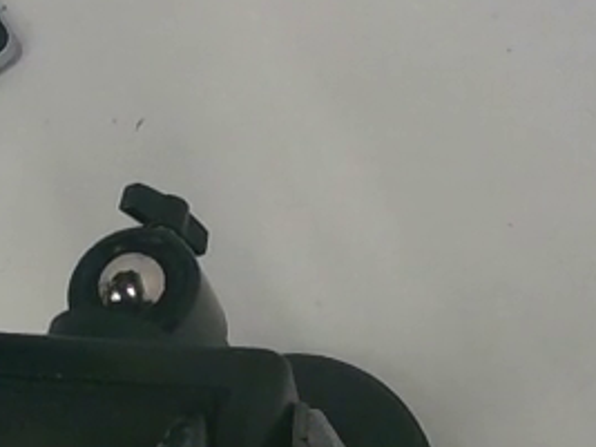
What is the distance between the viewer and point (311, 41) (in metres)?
0.431

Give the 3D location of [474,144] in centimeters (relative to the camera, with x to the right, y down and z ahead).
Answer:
(7.5, -3.3, 38.3)

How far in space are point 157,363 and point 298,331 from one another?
204 mm

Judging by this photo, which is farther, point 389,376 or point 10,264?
point 10,264

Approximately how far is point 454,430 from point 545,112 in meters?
0.147

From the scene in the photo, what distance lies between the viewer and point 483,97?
395 millimetres

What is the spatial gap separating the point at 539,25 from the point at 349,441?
8.37 inches

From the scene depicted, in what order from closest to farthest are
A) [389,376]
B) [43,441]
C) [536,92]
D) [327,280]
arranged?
[43,441] < [389,376] < [327,280] < [536,92]

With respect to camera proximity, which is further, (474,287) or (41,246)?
(41,246)

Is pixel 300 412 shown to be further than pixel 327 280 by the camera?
No

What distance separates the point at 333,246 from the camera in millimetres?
369

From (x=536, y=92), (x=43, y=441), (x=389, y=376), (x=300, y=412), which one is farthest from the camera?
(x=536, y=92)

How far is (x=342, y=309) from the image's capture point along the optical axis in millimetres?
353

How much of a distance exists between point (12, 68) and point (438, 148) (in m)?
0.228

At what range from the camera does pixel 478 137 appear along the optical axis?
38.4 centimetres

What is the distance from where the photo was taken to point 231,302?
36.3 cm

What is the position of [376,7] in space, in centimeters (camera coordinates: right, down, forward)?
(3.7, -10.2, 43.5)

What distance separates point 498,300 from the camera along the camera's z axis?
34.3cm

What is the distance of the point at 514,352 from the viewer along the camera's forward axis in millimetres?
330

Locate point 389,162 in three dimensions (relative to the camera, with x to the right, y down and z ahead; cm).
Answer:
(3.9, -2.6, 38.6)

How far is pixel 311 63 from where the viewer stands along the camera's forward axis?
1.391 ft

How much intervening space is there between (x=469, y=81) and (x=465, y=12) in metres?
0.041
